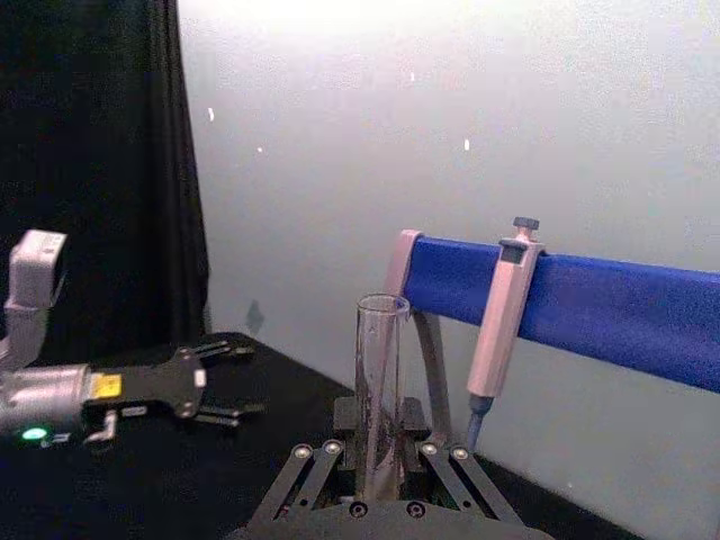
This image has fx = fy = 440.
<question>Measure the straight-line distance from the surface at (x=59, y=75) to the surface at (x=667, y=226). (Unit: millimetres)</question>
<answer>They're about 1005 mm apart.</answer>
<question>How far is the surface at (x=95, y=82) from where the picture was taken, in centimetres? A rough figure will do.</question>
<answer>About 88 cm from the camera.</answer>
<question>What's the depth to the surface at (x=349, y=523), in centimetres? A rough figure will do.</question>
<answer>The camera is 10 cm from the surface at (x=349, y=523).</answer>
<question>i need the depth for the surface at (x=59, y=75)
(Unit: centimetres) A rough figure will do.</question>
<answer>It's about 83 cm away.</answer>
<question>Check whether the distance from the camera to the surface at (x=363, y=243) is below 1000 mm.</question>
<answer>Yes.</answer>
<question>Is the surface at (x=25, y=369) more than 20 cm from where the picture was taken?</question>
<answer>Yes.</answer>
